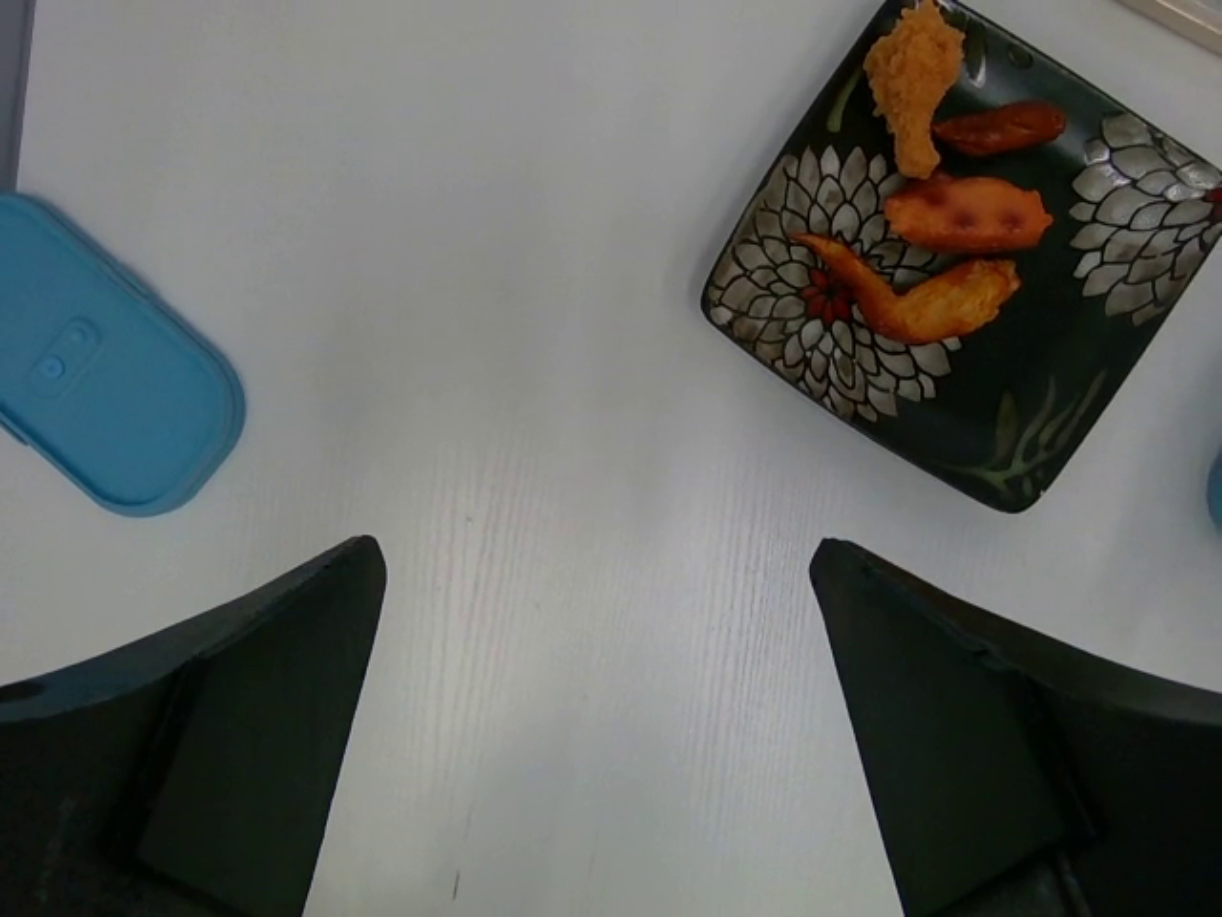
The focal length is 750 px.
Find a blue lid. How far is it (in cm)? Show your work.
Pixel: (128, 402)
Opposite edges: (18, 438), (145, 288)
Size in pixels = √((145 − 18)² + (438 − 288)²) = 197 px
Physical size ≈ 10.2 cm
Distance from the camera = focal length × physical size ÷ size in pixels = 750 × 10.2 ÷ 197 = 38.8 cm
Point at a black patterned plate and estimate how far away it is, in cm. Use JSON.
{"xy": [990, 409], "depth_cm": 36.4}
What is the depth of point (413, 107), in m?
0.377
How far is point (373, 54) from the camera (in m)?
0.377
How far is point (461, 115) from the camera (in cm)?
37.6
